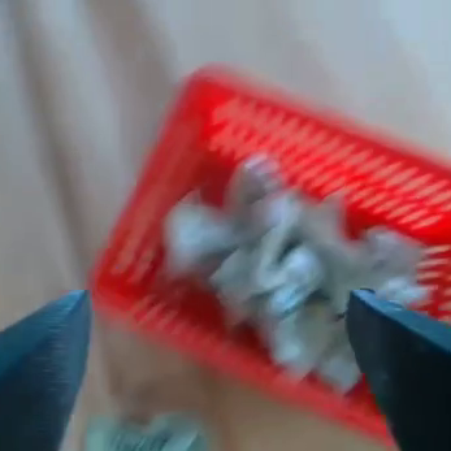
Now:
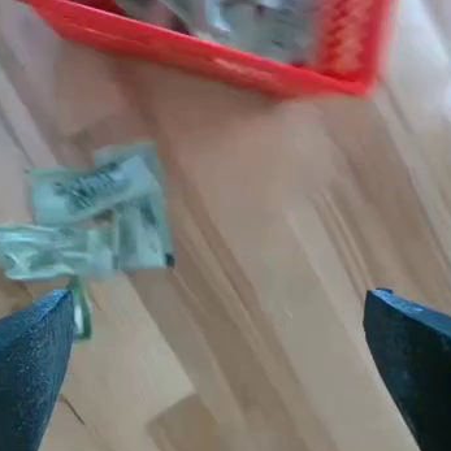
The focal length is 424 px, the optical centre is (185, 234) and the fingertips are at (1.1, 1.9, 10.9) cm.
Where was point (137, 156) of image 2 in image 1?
[188, 441]
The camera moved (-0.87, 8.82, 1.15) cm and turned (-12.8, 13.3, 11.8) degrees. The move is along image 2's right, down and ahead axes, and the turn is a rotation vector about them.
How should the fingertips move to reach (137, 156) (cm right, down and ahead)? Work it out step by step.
Same point in image 1: (188, 441)
Lens distortion: small
Without the rotation = (188, 441) rotated by (12.8, -13.3, -11.8) degrees = (123, 341)
Disparity in y = 341 − 156 = 185 px
Pixels from centre = 341 − 234 = 107 px
Depth = (focal length × move down − pixels from centre × move ahead) ÷ disparity = (424 × 8.82 − 107 × 1.15) ÷ 185 = (3739.68 − 123.05) ÷ 185 = 3616.63 ÷ 185 = 19.5 cm
Right of the camera = (x − centre x) × depth ÷ focal length = (137 − 185) × 19.5 ÷ 424 = -2.2 cm
Down from the camera = (y − centre y) × depth ÷ focal length = (156 − 234) × 19.5 ÷ 424 = -3.6 cm
Offset = (right, down, depth) − fingertips = (-2.2, -3.6, 19.5) − (1.1, 1.9, 10.9) = (-3.3, -5.5, 8.6) cm
Would closing now pinch that exact spot? no
